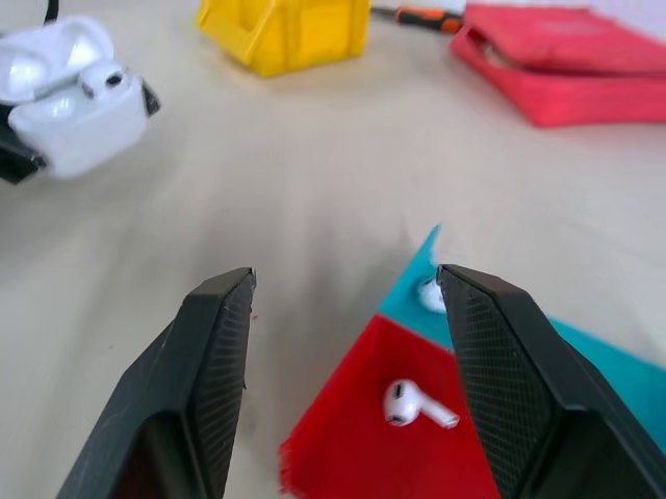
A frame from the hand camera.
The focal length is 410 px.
How far apart are the spot at x=546, y=353 and the spot at x=580, y=360 in real space, point to point, in millimetres? Roughly is fine.
5 mm.
How far would I have to move to get from the spot at x=538, y=346 to the spot at x=314, y=288 in a straight line, in millimetres? Roughly is fine.
193 mm.
i need the depth for the spot at x=546, y=353
Report lengths in millimetres. Roughly is fine.
63 mm.
In three-dimensional space, how far apart are the spot at x=226, y=298 and the spot at x=457, y=307, in millimetres? Roughly is fine.
51 mm.
Who is nearer to the camera, the spot at x=580, y=360 or the spot at x=314, y=288?
The spot at x=580, y=360.
Work out whether the spot at x=238, y=51 or the spot at x=457, y=307 is the more distant one.
The spot at x=238, y=51.
